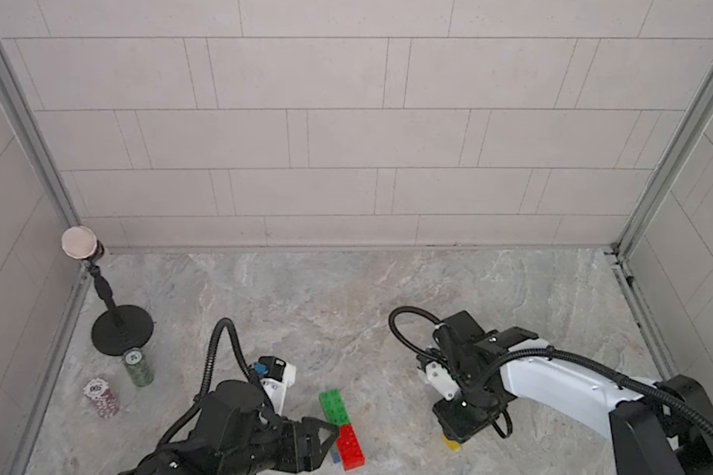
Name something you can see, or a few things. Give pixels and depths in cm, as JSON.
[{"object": "green can", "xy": [136, 362], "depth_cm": 95.2}, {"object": "black microphone stand", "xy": [122, 331], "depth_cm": 104.8}, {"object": "pink white small cup", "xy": [105, 402], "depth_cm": 92.0}]
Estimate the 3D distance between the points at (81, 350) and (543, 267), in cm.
92.7
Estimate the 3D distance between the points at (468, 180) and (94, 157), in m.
0.72
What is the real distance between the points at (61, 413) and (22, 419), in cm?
9.1
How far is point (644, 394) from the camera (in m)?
0.52
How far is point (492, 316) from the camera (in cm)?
110.5
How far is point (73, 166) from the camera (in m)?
1.09
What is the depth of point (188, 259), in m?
1.19
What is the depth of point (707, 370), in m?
0.97
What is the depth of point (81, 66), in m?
0.94
